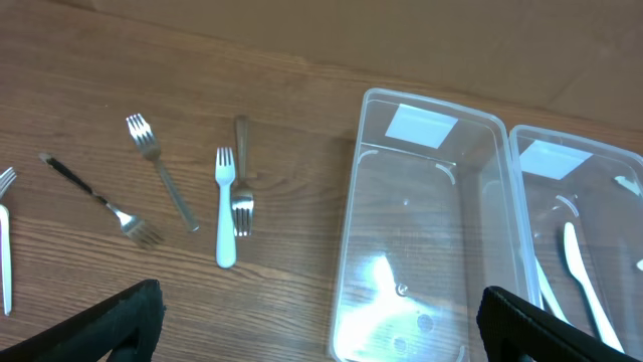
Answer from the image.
Along the direction of approach, how far does the white plastic fork near (224,169) lie ahead of the tips? Use cm.
Answer:
32.0
Which way, and how far, should the hand shift sideways to be centered on the white plastic fork near (224,169)? Use cm. Positive means right.
Answer:
-12.9
Which way should the end effector shift to line up with the metal fork near (142,134), left or right?
Answer:
left
how much further does the gripper need to advance to be level with the metal fork near (142,134)
Use cm.
Answer:
34.3
